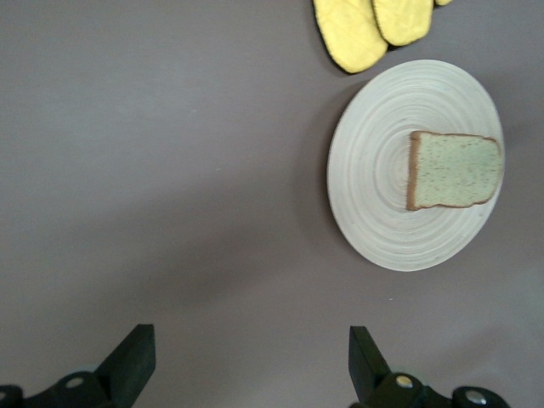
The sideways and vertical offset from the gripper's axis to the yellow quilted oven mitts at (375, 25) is 14.1 centimetres to the right and 27.6 centimetres up.
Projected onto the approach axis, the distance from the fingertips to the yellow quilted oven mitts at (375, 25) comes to 28.9 centimetres.
